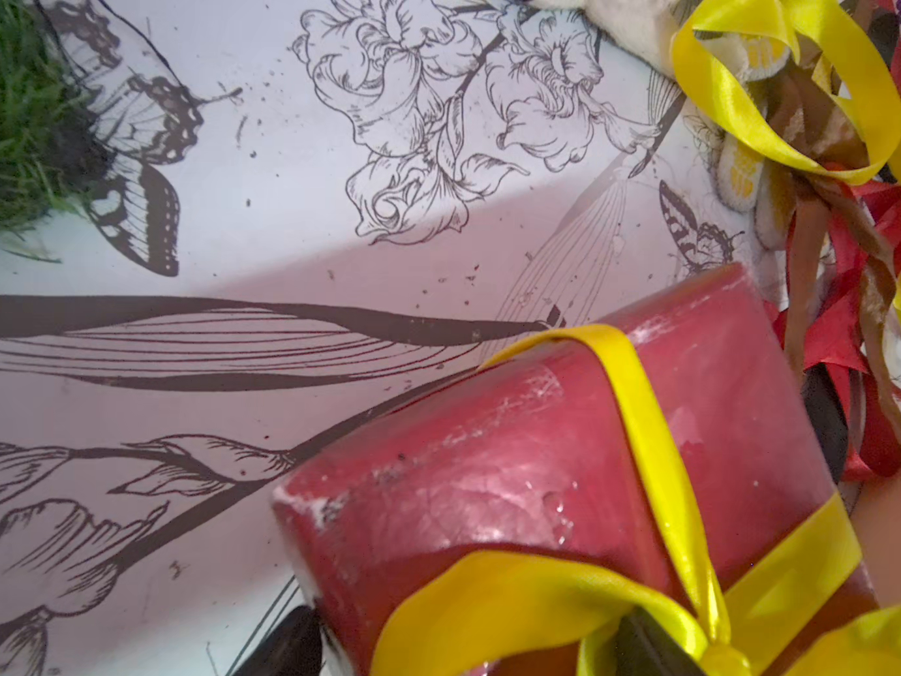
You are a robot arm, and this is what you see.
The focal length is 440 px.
(1) Please give the three-axis offset from the jaws to the dark red gift box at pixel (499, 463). I need it in cm.
Solution: right by 0.5, then up by 3.6, then forward by 0.7
